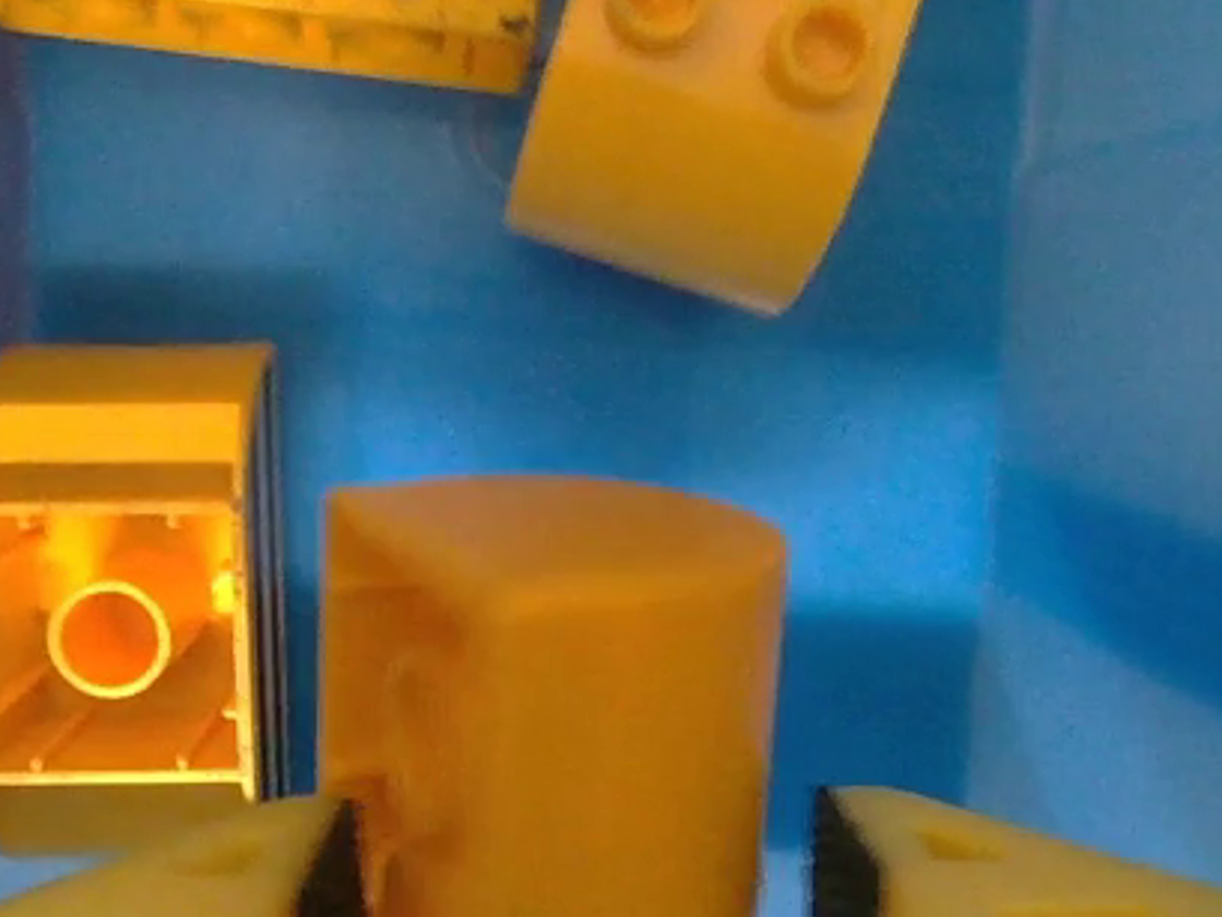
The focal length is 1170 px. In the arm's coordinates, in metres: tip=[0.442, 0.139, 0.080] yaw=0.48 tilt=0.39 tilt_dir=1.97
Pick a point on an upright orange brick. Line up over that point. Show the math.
Upright orange brick: at (551, 733)
Going straight down, the gripper lands at: (588, 846)
Error right in the picture ~ -0.003 m
Error up in the picture ~ 0.014 m
Picture right, in the arm's axes = (cos(yaw), sin(yaw)) = (cos(0.48), sin(0.48)) = (0.887, 0.462)
Picture up, in the arm's axes = (-sin(yaw), cos(yaw)) = (-0.462, 0.887)
Move = error right * picture right + error up * picture up = -0.003 * (0.887, 0.462) + 0.014 * (-0.462, 0.887) = (-0.009, 0.011) m
New position = tip + move = (0.442, 0.139) + (-0.009, 0.011) = (0.433, 0.150) m
Length of the move = sqrt((-0.009)**2 + 0.011**2) = 0.014 m
Already lined up (within 0.02 m)? 0.014 < 0.02, so yes
